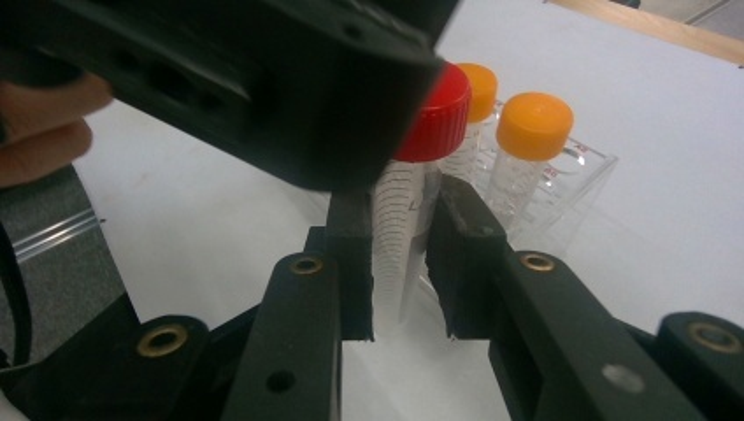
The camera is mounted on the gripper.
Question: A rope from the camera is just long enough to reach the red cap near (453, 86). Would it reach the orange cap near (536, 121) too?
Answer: no

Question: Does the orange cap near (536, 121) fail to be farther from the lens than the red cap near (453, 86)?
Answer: no

